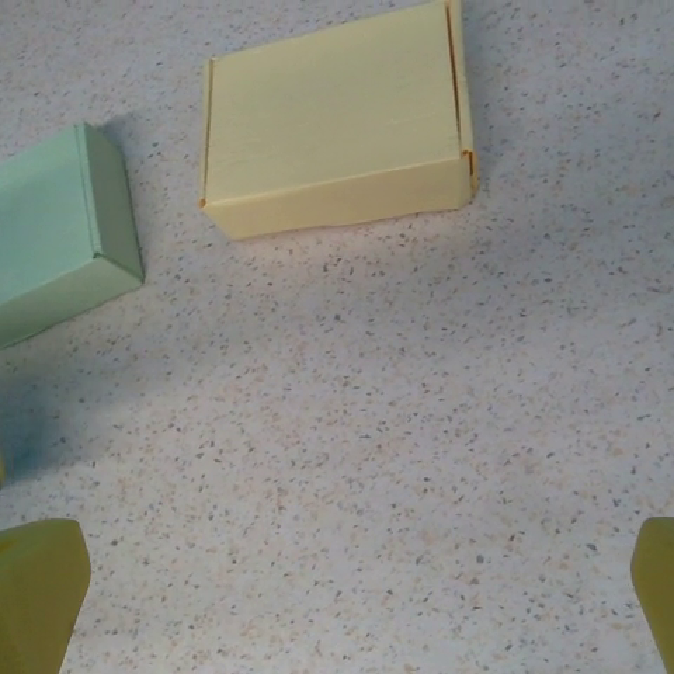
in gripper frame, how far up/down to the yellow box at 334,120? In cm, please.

4.9 up

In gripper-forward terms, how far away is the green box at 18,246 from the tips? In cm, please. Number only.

25.8

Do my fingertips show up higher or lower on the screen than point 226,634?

higher

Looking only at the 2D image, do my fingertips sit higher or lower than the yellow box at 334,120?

lower

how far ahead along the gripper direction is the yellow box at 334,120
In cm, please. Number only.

24.6

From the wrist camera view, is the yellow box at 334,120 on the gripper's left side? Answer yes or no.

yes

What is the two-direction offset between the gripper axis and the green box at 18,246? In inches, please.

8.1 left, 0.9 down

